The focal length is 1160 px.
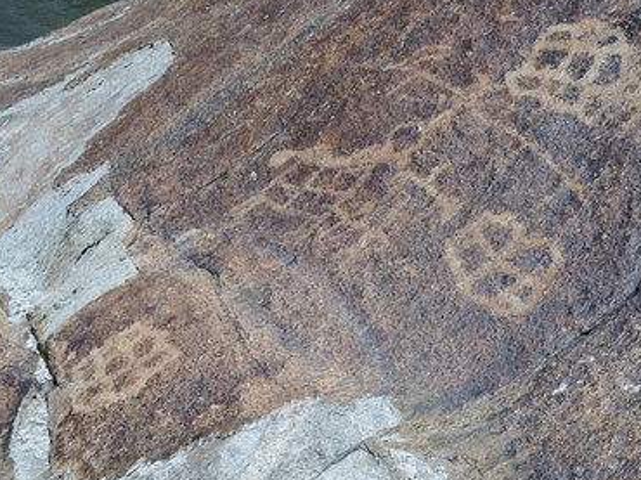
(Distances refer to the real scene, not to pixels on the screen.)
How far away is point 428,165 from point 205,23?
7.93 ft

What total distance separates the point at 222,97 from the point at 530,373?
8.09 feet

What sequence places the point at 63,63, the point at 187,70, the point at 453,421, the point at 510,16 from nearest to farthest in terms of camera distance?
the point at 453,421 → the point at 510,16 → the point at 187,70 → the point at 63,63

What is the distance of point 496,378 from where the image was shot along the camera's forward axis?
14.2ft

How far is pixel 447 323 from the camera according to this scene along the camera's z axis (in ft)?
14.9

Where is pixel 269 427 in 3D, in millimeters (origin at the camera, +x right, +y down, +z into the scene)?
(-191, 706, 4428)

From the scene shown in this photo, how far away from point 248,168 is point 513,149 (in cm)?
132

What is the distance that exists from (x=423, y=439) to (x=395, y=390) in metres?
0.26

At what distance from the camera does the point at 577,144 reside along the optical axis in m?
4.62

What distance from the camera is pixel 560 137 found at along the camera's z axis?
4678 millimetres

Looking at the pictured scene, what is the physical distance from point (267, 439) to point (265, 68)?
7.42 feet

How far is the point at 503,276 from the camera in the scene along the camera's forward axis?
4.51 m

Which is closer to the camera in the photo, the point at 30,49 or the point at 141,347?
the point at 141,347

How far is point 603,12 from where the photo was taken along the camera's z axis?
4.87 meters

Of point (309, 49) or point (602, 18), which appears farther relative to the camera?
point (309, 49)

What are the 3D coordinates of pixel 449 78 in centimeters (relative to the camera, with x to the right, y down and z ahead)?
(57, -71, 507)

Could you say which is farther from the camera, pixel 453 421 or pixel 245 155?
pixel 245 155

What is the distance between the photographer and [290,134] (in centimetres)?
542

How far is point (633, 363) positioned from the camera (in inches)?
158

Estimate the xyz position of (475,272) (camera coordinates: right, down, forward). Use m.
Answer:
(0.61, 0.13, 4.56)

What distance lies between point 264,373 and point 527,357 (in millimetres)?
1041

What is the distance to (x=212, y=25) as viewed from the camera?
6720mm

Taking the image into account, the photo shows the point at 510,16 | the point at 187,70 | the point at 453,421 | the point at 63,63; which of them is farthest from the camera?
the point at 63,63
